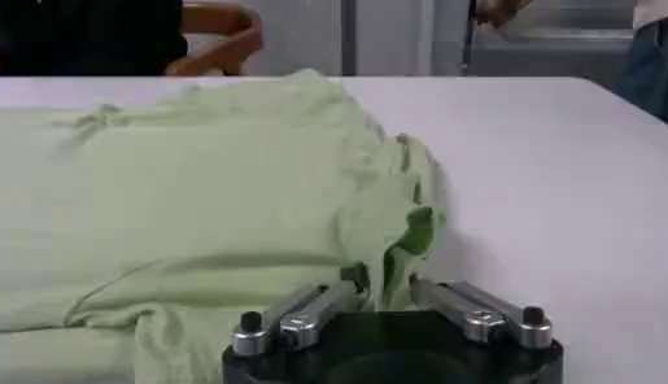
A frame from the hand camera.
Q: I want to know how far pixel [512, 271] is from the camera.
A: 0.22 m.
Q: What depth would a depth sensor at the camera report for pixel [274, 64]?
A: 1.83 m.
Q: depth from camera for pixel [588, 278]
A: 0.22 m.
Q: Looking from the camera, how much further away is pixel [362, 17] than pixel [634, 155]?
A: 1.38 m.
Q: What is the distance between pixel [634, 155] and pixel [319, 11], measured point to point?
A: 1.58 m.
